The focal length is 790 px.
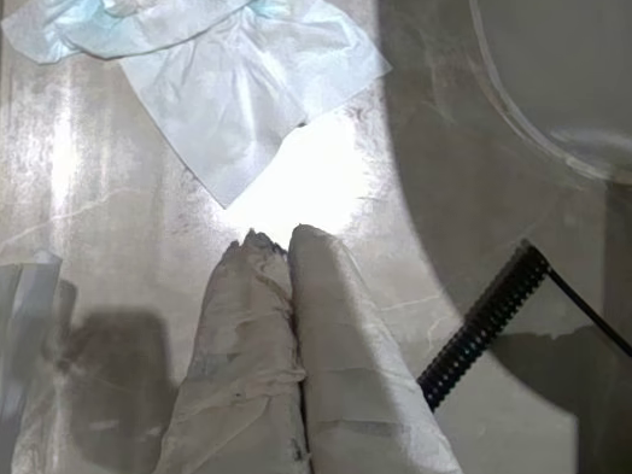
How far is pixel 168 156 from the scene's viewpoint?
22.81 inches

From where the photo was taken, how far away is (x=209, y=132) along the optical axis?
577mm

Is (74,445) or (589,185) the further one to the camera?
(589,185)

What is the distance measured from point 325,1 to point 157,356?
290 millimetres

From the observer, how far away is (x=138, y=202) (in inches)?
22.66

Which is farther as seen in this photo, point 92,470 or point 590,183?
point 590,183

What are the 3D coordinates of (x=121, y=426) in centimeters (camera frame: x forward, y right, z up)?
(55.0, -14.3, -13.8)

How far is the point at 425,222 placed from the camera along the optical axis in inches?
23.83

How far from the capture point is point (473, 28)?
61.3 cm

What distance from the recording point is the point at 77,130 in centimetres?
57.2

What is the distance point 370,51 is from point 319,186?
106 mm

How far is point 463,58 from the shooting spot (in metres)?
0.61

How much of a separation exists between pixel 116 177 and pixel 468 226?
0.875 feet

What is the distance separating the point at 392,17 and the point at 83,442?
1.272 ft

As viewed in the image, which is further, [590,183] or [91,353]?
[590,183]

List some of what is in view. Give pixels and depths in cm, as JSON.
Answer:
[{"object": "crumpled tissue", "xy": [197, 48], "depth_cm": 57.7}]

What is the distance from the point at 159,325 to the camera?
57.2 centimetres

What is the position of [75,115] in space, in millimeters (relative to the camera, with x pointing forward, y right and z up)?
(573, -181, 92)
